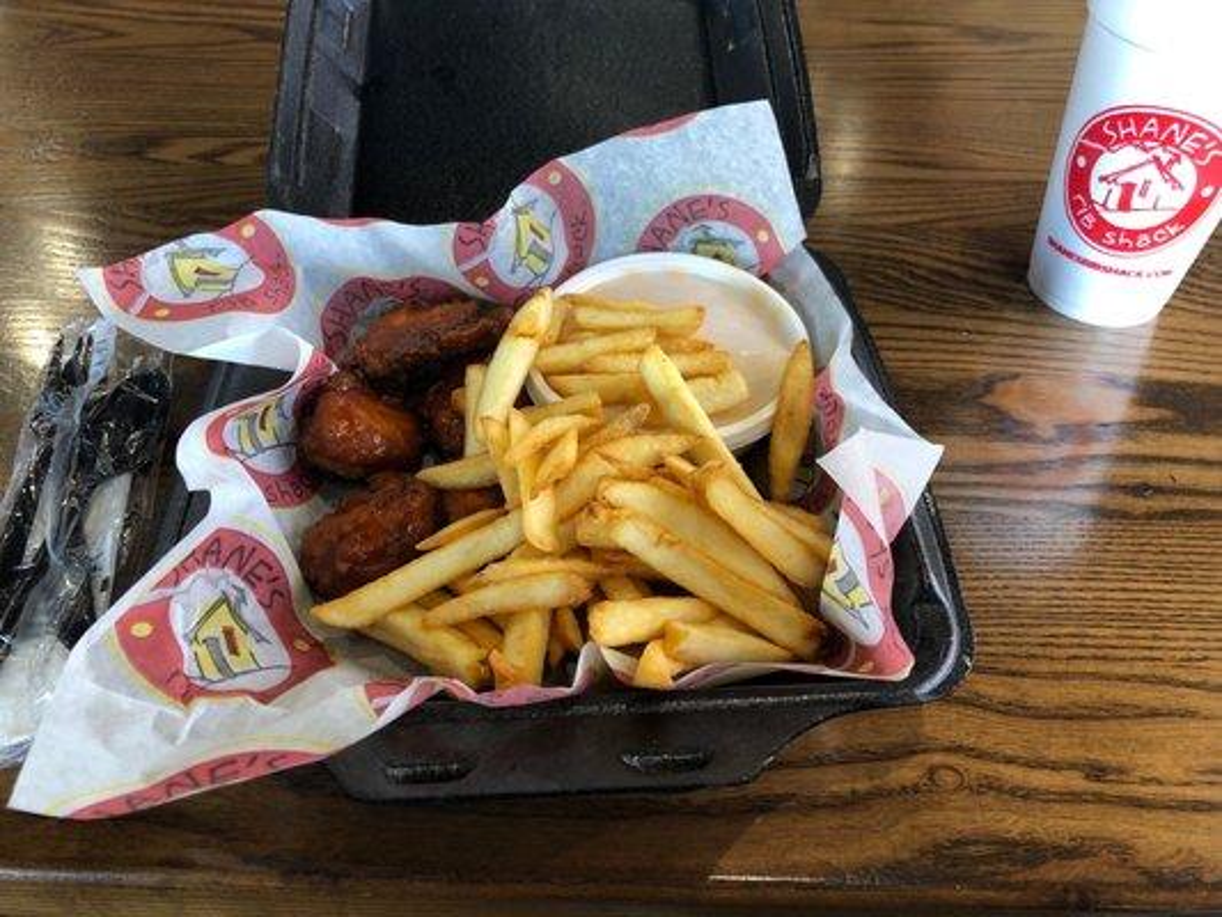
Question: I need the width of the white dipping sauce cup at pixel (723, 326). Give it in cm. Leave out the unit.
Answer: 8.0

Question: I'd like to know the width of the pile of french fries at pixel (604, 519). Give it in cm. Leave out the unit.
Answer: 15.0

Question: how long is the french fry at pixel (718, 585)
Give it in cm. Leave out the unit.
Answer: 6.8

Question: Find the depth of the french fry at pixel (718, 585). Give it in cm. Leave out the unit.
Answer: 50.3

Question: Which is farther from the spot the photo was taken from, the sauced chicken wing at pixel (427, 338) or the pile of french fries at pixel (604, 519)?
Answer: sauced chicken wing

